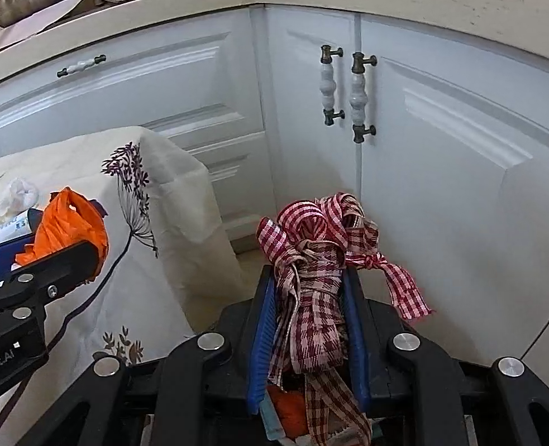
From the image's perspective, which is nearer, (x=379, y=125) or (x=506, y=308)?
(x=506, y=308)

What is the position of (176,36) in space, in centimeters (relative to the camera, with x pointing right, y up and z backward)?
(-22.2, 39.5, -64.3)

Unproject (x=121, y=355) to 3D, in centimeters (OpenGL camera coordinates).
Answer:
(-14.9, -13.0, -29.2)

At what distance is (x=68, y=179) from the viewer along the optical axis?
0.348 m

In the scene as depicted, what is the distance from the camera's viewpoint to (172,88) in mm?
715

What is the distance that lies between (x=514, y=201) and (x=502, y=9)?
156 mm

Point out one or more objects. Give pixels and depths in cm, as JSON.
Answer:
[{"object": "orange bag", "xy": [66, 228], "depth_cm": 15.2}]

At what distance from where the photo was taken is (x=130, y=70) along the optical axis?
656mm

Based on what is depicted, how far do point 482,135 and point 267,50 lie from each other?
610 mm

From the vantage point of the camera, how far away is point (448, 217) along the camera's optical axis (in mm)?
331

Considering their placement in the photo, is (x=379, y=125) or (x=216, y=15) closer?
(x=379, y=125)

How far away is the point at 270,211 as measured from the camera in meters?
1.017

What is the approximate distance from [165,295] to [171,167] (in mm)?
196

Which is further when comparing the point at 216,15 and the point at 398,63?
the point at 216,15

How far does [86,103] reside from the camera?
2.166ft

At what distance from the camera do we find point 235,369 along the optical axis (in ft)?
0.245

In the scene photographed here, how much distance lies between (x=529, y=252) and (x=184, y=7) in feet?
2.379

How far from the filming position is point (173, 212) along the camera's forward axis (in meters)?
0.521
